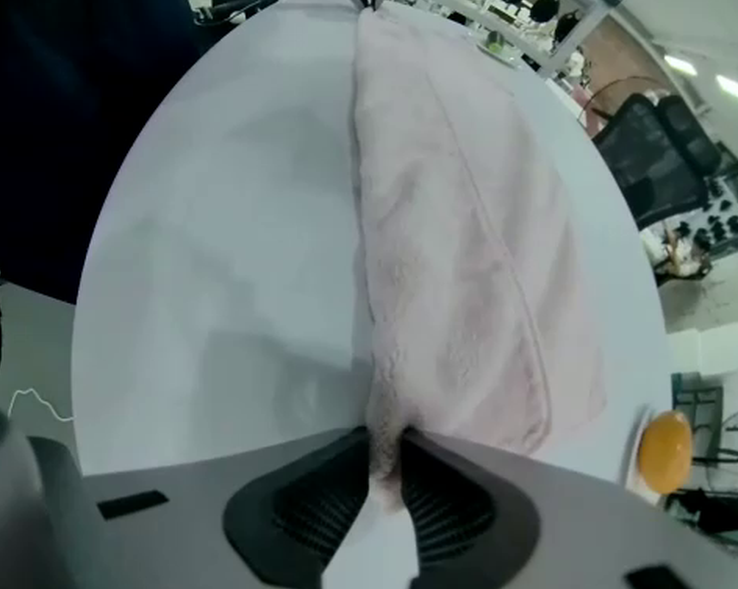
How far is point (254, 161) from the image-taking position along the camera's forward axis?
0.136 meters

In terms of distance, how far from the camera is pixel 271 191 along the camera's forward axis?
13.3 cm

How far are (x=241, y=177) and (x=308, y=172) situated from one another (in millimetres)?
42

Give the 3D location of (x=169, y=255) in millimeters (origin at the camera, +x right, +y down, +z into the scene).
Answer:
(-111, -24, 111)

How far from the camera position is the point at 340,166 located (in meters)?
0.148

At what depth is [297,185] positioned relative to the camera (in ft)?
0.453

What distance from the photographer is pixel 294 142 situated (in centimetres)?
14.6

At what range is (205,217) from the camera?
0.397 ft

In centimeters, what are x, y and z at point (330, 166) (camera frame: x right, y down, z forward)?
(-2.6, -8.4, 14.7)

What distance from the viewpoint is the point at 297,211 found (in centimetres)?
13.3

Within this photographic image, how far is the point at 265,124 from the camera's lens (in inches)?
5.79

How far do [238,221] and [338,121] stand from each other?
4.31 inches

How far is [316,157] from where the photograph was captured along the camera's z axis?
0.481 feet

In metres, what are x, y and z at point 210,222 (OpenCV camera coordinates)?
(-0.091, -0.042, 0.121)
